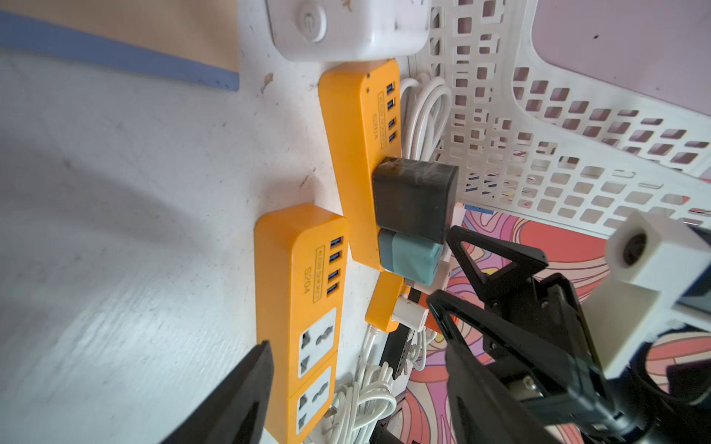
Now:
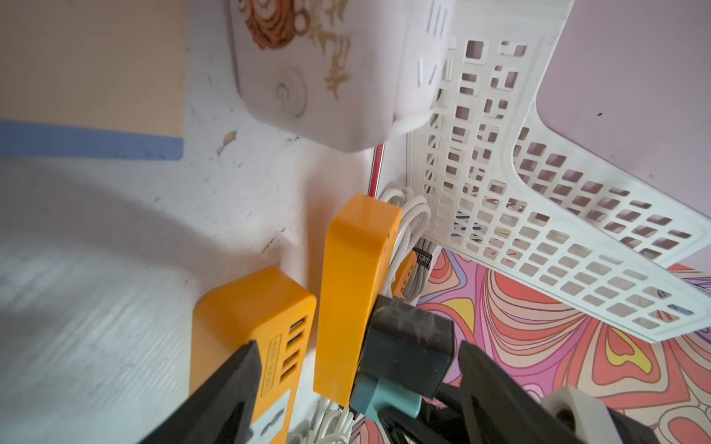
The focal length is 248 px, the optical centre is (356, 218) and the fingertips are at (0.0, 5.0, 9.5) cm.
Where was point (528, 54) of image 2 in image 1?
out of view
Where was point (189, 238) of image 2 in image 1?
[247, 162]
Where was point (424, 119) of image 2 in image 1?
[423, 39]
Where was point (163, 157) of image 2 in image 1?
[227, 87]
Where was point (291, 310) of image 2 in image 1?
[329, 225]
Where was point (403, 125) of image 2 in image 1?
[404, 37]
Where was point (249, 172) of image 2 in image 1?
[284, 111]
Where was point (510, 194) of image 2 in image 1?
[516, 128]
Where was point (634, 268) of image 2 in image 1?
[648, 177]
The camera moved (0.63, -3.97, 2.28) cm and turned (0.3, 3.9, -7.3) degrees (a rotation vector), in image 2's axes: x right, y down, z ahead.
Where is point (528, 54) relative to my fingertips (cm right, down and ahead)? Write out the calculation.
In image 1: out of view, so can't triangulate
Estimated depth ≈ 14.8 cm
Right of the camera ≈ 10.3 cm
Down from the camera ≈ -9.2 cm
Offset = (right, down, depth) − fingertips = (10.3, -9.2, 14.8) − (0.0, 5.0, 9.5) = (10.3, -14.2, 5.3) cm
Between the fingers? no
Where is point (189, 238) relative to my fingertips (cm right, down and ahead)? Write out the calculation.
In image 1: (247, 162)
Lens distortion: small
Without the rotation = (247, 162) rotated by (-0.3, -3.9, 7.3) degrees = (235, 147)
Disparity in y = 147 − 238 = -91 px
Pixels from centre = 147 − 218 = -71 px
Depth = (focal length × move down − pixels from centre × move ahead) ÷ disparity = (248 × (-3.97) − (-71) × 2.28) ÷ (-91) = (-984.56 − (-161.88)) ÷ (-91) = -822.68 ÷ (-91) = 9.0 cm
Right of the camera = (x − centre x) × depth ÷ focal length = (189 − 356) × 9.0 ÷ 248 = -6.1 cm
Down from the camera = (y − centre y) × depth ÷ focal length = (238 − 218) × 9.0 ÷ 248 = 0.7 cm
Offset = (right, down, depth) − fingertips = (-6.1, 0.7, 9.0) − (0.0, 5.0, 9.5) = (-6.1, -4.3, -0.5) cm
Between the fingers? no
